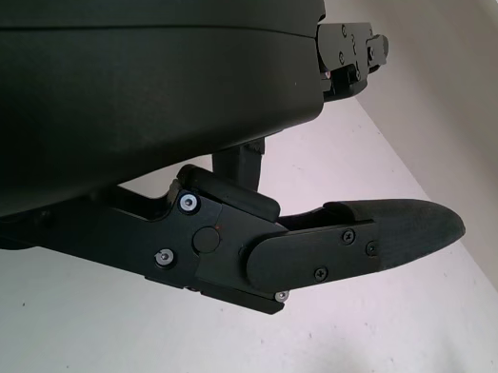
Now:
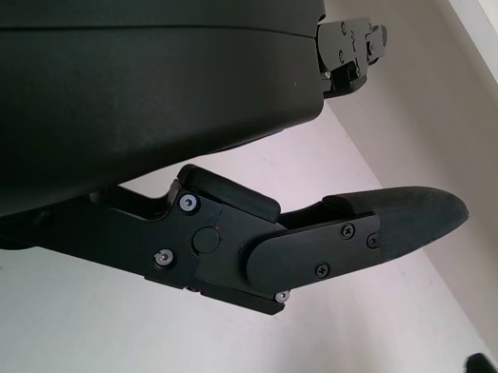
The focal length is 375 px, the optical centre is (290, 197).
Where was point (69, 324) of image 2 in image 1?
[95, 363]
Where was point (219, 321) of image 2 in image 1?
[250, 347]
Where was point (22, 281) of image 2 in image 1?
[47, 320]
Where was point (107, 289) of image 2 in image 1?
[133, 322]
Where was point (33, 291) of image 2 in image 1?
[59, 330]
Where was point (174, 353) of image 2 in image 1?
out of view
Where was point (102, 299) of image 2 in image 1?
[128, 333]
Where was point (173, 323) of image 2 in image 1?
[203, 353]
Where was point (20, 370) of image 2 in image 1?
out of view
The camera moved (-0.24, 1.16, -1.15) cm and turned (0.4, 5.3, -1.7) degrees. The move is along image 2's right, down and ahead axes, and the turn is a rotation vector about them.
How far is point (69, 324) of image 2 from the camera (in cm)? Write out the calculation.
Match in image 1: (95, 363)
Lens distortion: small
Without the rotation = (95, 363) rotated by (-0.4, -5.3, 1.7) degrees = (43, 369)
Disparity in y = 369 - 324 = 45 px
Pixels from centre = 369 - 197 = 172 px
Depth = (focal length × move down - pixels from centre × move ahead) / disparity = (375 × 1.16 - 172 × (-1.15)) / 45 = (435 - (-197.8)) / 45 = 632.8 / 45 = 14.1 cm
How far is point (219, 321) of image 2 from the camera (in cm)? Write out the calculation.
Match in image 1: (250, 347)
Lens distortion: small
Without the rotation = (250, 347) rotated by (-0.4, -5.3, 1.7) degrees = (210, 351)
Disparity in y = 351 - 321 = 30 px
Pixels from centre = 351 - 197 = 154 px
Depth = (focal length × move down - pixels from centre × move ahead) / disparity = (375 × 1.16 - 154 × (-1.15)) / 30 = (435 - (-177.1)) / 30 = 612.1 / 30 = 20.4 cm
